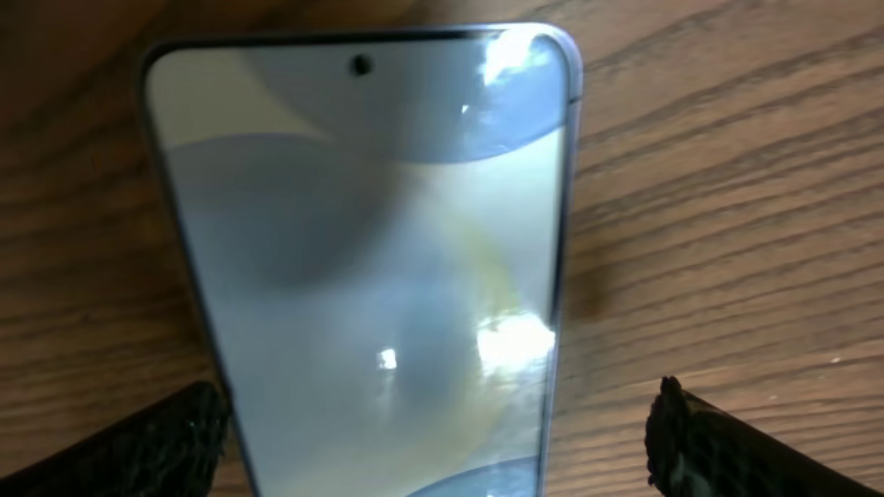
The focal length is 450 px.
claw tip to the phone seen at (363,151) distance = 5.5 cm
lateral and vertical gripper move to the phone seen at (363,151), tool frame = left 1.3 cm / up 5.3 cm
